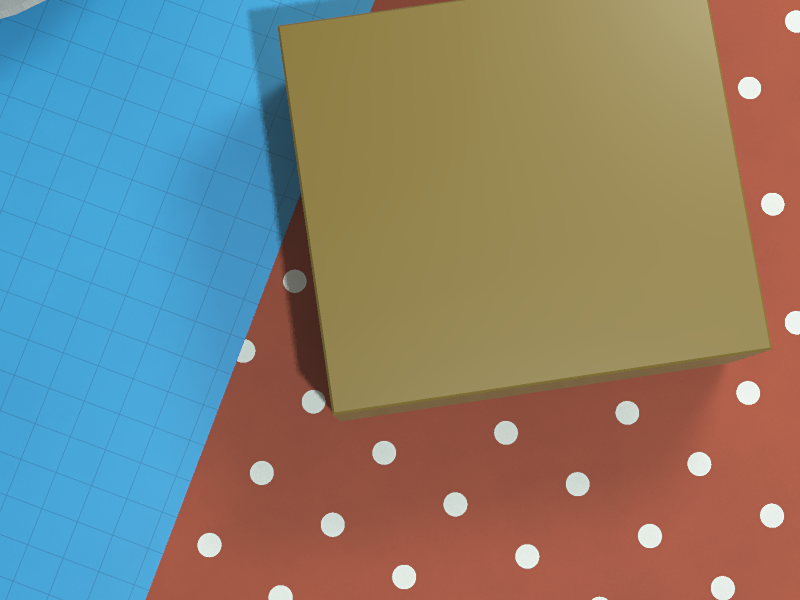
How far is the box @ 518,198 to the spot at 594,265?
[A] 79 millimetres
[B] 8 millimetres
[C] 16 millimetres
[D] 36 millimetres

[D] 36 millimetres

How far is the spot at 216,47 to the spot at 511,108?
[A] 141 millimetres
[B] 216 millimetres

[A] 141 millimetres

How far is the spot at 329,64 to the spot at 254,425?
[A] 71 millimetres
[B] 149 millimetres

[B] 149 millimetres

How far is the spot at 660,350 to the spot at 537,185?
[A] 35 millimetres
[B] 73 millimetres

[B] 73 millimetres

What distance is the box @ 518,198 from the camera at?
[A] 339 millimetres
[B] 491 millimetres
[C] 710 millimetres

[B] 491 millimetres

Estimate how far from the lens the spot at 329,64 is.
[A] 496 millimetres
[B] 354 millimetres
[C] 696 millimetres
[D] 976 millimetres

[A] 496 millimetres

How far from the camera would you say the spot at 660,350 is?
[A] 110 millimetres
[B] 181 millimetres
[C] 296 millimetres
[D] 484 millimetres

[D] 484 millimetres

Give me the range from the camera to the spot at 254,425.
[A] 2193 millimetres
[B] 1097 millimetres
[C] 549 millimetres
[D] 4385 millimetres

[C] 549 millimetres

